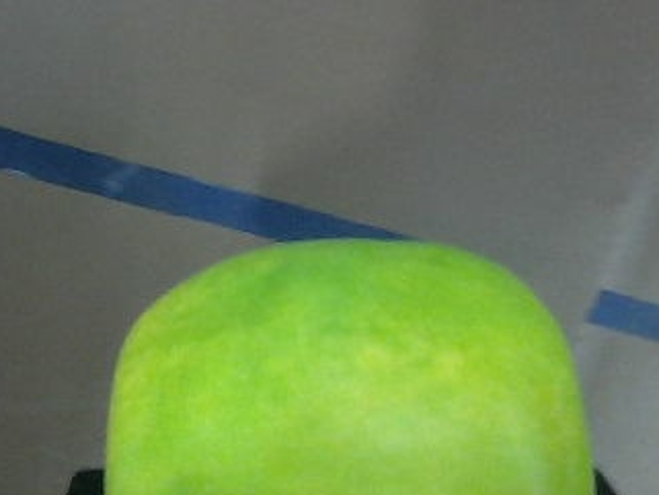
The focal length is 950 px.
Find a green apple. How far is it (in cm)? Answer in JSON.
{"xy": [347, 471], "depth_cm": 12.5}
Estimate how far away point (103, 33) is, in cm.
21.8
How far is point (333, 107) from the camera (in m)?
0.23
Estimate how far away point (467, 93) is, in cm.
23.6
